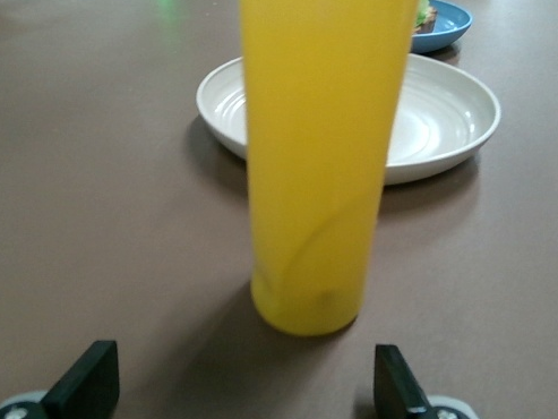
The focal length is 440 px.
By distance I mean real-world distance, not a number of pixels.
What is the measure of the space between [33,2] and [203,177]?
535mm

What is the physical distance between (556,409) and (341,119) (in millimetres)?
124

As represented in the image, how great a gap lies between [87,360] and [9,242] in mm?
112

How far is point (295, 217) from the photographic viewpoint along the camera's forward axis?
0.139 meters

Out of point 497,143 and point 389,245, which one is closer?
point 389,245

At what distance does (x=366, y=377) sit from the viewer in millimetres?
158

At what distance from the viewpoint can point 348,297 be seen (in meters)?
0.162

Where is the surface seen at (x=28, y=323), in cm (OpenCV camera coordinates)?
(-10.0, 4.5, 17.6)

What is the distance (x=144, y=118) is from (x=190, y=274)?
0.168m

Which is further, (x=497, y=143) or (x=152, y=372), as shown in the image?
(x=497, y=143)

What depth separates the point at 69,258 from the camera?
0.205m

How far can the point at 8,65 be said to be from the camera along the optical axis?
1.341 feet

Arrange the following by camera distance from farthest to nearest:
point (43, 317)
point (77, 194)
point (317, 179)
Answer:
point (77, 194), point (43, 317), point (317, 179)

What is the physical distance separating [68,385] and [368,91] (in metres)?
0.113

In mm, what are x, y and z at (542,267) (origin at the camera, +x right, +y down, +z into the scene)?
(121, 27, 201)

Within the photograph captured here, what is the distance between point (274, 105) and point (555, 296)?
15.3cm

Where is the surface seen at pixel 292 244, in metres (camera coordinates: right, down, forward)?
(0.004, 0.011, 0.145)

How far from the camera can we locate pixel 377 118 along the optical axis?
0.119 meters

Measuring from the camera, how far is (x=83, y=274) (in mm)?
197

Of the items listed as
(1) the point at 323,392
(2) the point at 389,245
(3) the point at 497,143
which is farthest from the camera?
(3) the point at 497,143

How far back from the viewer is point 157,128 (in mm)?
308

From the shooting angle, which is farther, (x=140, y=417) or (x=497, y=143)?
(x=497, y=143)

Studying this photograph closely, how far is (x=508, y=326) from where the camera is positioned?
0.175m
